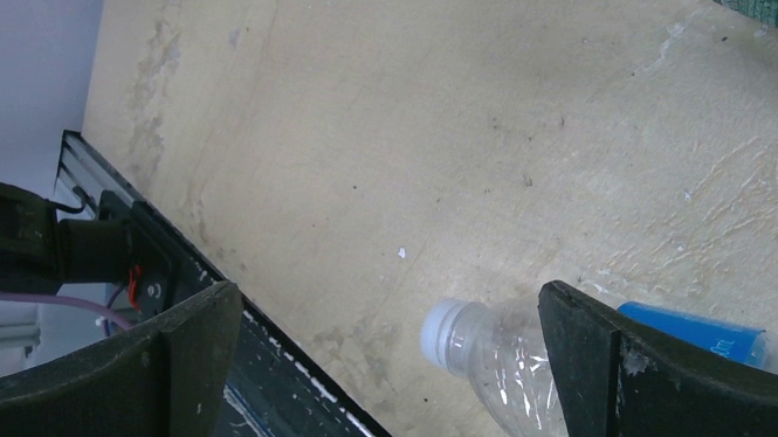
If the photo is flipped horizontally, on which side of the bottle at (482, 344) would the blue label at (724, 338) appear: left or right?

left

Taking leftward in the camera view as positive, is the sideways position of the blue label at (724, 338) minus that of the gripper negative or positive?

negative

